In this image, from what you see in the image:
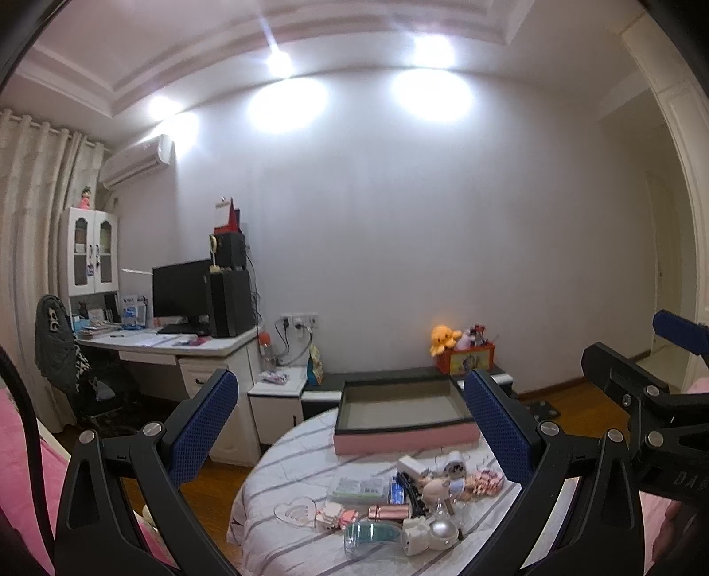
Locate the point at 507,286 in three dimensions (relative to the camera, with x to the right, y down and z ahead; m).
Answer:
(1.023, -0.037, 1.552)

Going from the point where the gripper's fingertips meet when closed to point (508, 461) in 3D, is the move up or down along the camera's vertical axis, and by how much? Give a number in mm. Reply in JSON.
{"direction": "down", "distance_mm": 22}

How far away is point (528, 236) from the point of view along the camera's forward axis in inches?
59.77

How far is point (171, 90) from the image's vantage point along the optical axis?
4.294 feet

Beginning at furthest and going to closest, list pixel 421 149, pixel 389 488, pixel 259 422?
pixel 421 149
pixel 259 422
pixel 389 488

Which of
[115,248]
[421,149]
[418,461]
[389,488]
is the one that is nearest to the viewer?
[389,488]

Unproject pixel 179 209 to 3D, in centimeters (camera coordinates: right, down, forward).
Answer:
(-124.0, -60.3, 166.7)

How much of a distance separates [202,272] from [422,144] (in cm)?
160.7

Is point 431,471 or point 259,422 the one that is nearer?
point 431,471

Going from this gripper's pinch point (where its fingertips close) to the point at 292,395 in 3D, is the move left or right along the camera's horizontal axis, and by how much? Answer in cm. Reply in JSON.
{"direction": "left", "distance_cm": 28.4}

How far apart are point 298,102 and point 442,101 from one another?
1.01m

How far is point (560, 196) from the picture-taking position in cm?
147.5

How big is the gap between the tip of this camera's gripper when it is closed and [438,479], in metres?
0.32

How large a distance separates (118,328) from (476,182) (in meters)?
2.84

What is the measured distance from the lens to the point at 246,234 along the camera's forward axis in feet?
5.37

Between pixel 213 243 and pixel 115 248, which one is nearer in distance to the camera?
pixel 213 243

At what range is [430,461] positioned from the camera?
38.9 cm

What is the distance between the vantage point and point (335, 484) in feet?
1.06

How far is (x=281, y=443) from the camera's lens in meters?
0.47

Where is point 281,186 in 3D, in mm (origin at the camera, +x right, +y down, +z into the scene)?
(-426, -668, 1605)

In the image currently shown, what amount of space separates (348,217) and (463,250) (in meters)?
0.73

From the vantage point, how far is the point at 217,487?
3.302 ft

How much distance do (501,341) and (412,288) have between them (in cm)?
71.7

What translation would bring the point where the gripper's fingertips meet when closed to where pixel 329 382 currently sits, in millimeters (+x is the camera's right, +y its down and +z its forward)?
(-107, 486, 1385)

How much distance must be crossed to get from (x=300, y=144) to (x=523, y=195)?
1.55 m

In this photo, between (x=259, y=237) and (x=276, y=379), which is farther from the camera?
(x=259, y=237)

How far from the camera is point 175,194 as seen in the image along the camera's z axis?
65.49 inches
